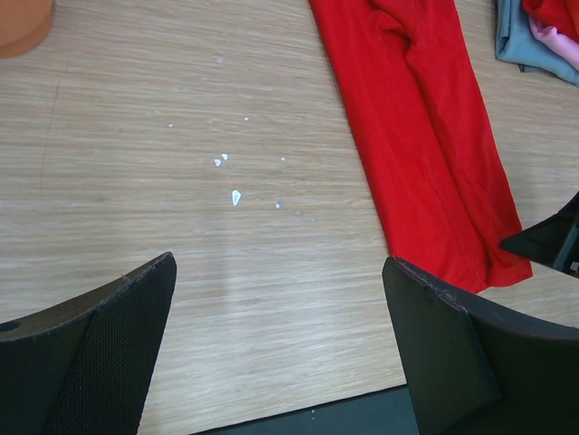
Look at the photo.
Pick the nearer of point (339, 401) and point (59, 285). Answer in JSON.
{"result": "point (59, 285)"}
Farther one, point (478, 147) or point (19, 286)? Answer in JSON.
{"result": "point (478, 147)"}
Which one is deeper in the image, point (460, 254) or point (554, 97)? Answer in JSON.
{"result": "point (554, 97)"}
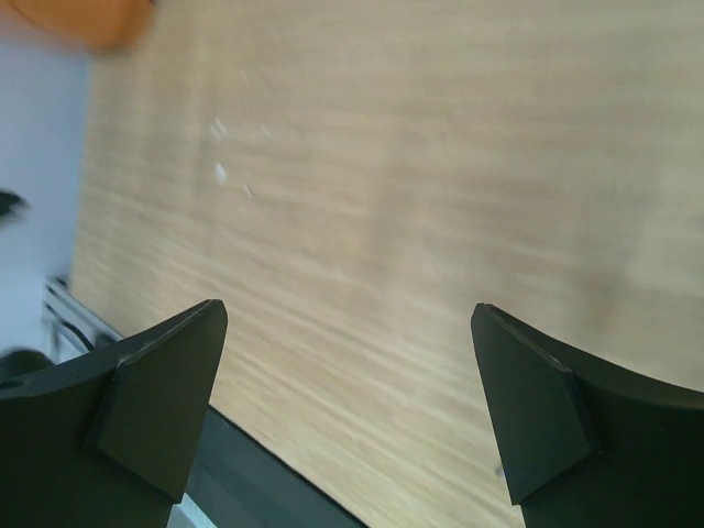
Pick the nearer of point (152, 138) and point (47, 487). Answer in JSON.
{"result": "point (47, 487)"}
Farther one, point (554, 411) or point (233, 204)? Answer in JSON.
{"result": "point (233, 204)"}
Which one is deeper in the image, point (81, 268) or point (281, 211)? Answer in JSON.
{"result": "point (81, 268)"}
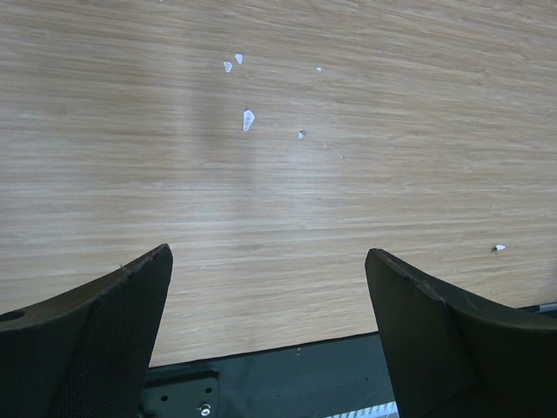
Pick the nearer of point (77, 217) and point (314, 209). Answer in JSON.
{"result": "point (77, 217)"}
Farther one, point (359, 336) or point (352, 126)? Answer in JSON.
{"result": "point (359, 336)"}
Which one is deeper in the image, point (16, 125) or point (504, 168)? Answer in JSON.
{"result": "point (504, 168)"}
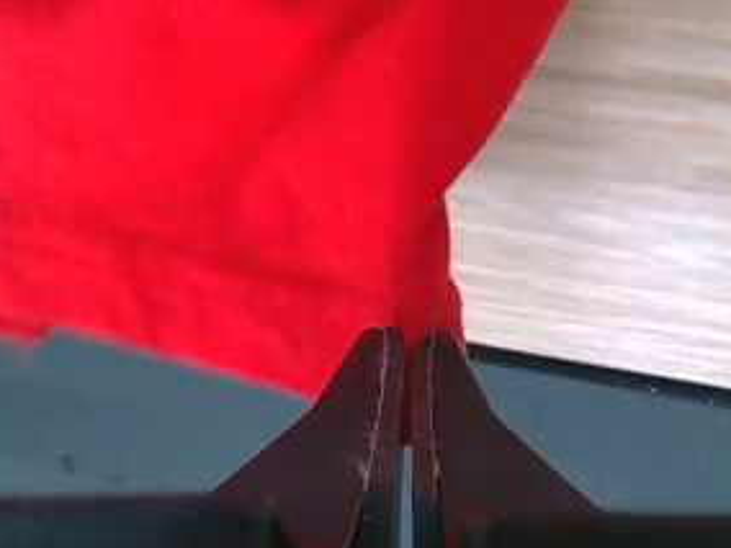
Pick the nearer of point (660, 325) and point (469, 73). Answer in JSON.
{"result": "point (469, 73)"}
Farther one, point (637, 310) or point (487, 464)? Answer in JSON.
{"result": "point (637, 310)"}
